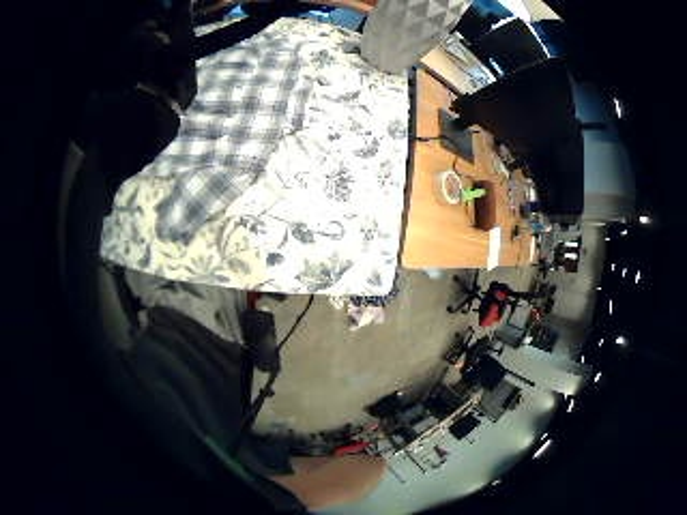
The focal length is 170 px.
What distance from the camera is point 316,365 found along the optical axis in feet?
4.001

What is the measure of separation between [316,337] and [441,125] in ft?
5.163

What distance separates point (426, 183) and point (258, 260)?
0.525 meters

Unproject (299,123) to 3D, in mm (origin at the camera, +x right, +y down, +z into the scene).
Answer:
(-102, -241, 308)

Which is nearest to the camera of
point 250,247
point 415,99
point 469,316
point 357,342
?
point 250,247

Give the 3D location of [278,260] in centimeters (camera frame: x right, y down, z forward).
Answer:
(-14.3, 5.5, 32.7)

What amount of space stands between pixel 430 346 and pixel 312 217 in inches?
86.46

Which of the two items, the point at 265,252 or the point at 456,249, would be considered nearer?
the point at 265,252

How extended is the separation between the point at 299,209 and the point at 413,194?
0.344m

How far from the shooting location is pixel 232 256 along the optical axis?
0.294 meters

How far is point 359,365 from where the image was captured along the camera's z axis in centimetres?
135.2

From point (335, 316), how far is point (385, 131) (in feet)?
4.250

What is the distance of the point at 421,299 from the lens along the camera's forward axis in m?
1.525

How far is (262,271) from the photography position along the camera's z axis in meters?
0.318

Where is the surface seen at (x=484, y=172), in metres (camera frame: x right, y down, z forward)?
(0.659, -0.298, 0.619)

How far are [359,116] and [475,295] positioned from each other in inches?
86.57

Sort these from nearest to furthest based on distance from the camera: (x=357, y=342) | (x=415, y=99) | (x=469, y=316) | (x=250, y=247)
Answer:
(x=250, y=247) → (x=415, y=99) → (x=357, y=342) → (x=469, y=316)

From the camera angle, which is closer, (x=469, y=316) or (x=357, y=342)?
(x=357, y=342)

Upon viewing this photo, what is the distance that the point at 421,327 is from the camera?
1.556 meters

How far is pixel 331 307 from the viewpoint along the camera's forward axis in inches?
48.98

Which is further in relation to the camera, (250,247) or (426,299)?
(426,299)

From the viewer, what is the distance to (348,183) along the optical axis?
0.359m

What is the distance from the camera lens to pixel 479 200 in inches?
22.47
